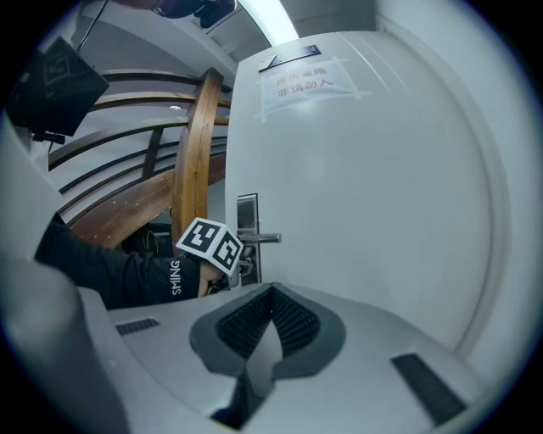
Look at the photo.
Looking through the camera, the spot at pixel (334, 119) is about 273 mm away.
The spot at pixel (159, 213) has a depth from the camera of 540 mm.
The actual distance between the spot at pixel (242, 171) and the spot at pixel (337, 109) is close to 332 mm.
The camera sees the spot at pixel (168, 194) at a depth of 583 mm.
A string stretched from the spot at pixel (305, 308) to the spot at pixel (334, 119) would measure 408 mm.
